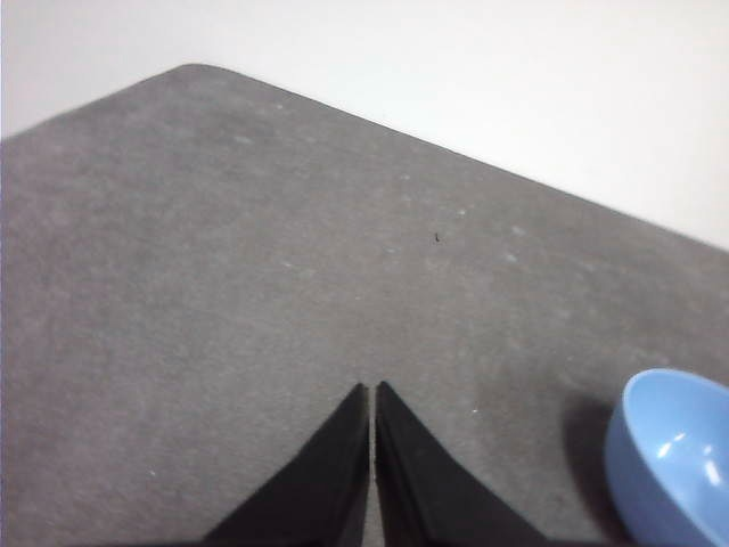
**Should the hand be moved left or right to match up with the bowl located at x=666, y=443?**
Going by the photo, right.

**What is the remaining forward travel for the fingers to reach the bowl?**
That'd be 5.9 inches.

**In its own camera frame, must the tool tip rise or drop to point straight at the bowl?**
It has to go down to point at the bowl.

